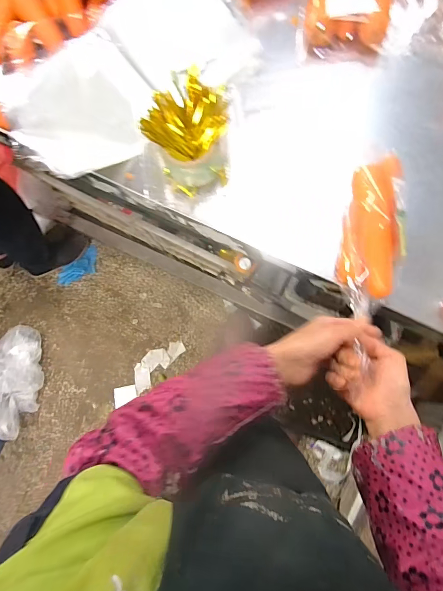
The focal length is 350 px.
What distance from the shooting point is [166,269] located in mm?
1435

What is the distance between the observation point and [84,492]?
27.1cm

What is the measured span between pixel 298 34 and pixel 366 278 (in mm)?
424

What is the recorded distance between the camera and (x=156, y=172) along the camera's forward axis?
56.6cm

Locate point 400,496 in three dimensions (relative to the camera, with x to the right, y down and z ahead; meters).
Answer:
(0.198, 0.223, 0.368)

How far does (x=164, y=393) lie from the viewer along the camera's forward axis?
1.281 ft

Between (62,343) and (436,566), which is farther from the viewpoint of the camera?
(62,343)

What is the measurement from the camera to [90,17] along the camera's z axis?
61.2 cm

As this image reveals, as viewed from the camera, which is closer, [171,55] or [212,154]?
[212,154]

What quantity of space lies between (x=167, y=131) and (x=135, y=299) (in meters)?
1.010

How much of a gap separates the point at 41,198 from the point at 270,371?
1347 mm

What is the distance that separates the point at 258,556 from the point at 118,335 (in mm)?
1297

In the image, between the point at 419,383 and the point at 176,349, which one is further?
the point at 176,349

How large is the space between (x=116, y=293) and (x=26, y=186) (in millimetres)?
512

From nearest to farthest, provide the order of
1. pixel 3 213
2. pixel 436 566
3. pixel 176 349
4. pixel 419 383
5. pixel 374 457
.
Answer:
pixel 436 566 → pixel 374 457 → pixel 419 383 → pixel 3 213 → pixel 176 349

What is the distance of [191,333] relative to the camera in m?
1.409

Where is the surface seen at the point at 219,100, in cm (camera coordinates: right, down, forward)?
(-0.2, -26.7, 50.8)

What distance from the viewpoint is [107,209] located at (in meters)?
1.212

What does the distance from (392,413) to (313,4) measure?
603mm

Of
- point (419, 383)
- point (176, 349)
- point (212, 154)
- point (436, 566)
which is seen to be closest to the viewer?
point (436, 566)

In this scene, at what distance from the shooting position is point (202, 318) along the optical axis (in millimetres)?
1416

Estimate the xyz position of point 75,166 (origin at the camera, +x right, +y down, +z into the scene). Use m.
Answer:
(-0.222, -0.193, 0.558)

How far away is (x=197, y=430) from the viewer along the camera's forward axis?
366 mm
